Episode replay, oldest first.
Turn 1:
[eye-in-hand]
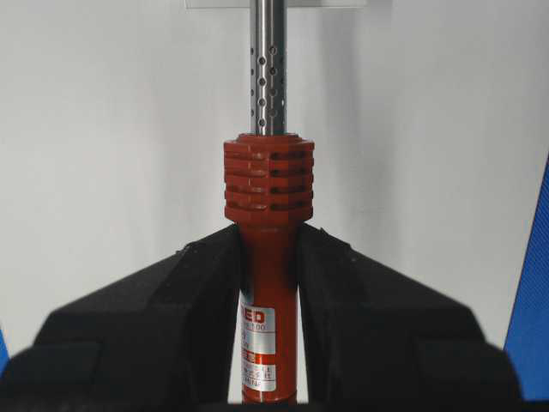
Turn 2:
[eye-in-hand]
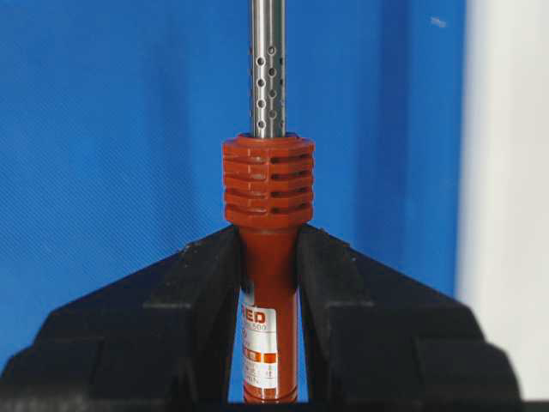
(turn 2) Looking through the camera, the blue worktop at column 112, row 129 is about 21.6 cm away.
